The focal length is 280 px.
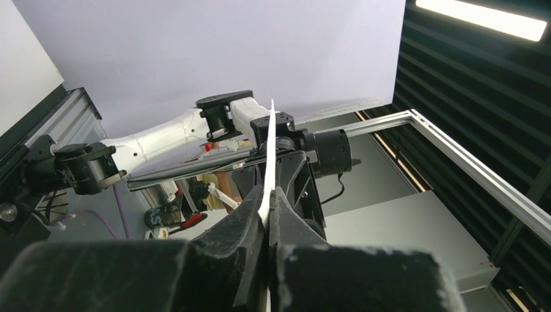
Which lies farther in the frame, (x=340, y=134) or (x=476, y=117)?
(x=476, y=117)

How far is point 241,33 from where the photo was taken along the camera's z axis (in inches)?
29.03

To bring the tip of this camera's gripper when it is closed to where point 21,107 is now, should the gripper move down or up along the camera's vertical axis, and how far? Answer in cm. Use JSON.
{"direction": "up", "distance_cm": 11.0}

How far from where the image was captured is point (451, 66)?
2.32 meters

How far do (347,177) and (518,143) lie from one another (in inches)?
67.79

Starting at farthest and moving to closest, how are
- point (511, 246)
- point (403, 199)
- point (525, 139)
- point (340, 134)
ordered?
1. point (403, 199)
2. point (511, 246)
3. point (525, 139)
4. point (340, 134)

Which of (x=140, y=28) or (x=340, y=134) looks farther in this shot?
(x=140, y=28)

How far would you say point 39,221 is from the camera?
1.590 feet

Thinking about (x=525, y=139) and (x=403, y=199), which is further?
(x=403, y=199)

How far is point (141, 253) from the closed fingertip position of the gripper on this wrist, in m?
0.12

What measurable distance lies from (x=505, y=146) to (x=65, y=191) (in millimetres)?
2516

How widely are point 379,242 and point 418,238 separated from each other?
0.35 m

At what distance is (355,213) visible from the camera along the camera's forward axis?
280.5 centimetres

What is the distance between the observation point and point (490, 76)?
1.98m

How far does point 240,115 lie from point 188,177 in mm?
397

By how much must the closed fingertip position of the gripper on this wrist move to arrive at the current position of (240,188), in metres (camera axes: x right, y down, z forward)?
(-0.026, 0.007, 0.078)

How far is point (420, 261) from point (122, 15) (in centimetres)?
79.4

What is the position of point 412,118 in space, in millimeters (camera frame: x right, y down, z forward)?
(420, -127, 882)

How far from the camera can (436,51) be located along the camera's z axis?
7.985ft

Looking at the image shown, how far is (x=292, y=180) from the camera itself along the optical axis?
22.5 cm

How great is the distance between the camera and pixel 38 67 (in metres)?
0.57

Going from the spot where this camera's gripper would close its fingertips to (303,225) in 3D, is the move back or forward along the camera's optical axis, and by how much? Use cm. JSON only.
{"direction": "back", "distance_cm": 5.8}

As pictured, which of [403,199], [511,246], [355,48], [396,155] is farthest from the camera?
[396,155]

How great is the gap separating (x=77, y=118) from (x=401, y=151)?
11.115 ft

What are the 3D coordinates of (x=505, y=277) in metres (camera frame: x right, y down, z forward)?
(1.809, 0.950, 2.232)

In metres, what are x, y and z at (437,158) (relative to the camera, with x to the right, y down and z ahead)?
(1.575, -0.009, 2.786)

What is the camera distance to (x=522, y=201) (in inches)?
22.95
